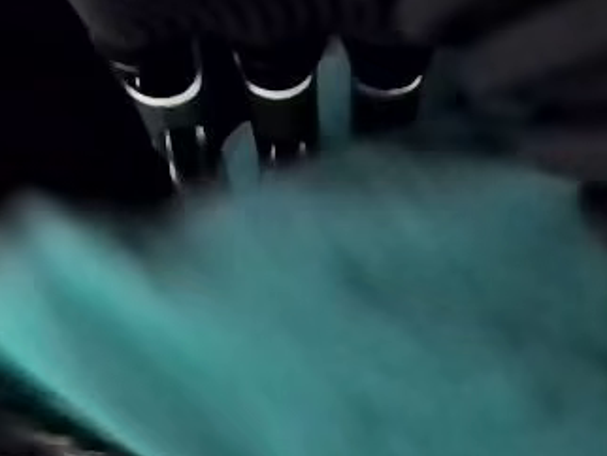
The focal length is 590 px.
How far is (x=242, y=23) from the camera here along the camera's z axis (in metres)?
0.09

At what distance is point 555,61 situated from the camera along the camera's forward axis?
0.205ft

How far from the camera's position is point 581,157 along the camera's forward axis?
0.07 metres

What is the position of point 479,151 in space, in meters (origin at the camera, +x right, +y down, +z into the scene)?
(0.027, -0.011, 0.088)

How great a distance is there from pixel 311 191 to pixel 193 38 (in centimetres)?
3.3

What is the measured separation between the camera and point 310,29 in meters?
0.09

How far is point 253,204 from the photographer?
0.10 m

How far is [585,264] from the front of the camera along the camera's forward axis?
3.16 inches

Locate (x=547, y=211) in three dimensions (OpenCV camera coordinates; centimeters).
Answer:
(3.5, -0.2, 8.2)

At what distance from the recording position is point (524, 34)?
0.06 m

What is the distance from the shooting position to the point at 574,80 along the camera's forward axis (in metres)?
0.06
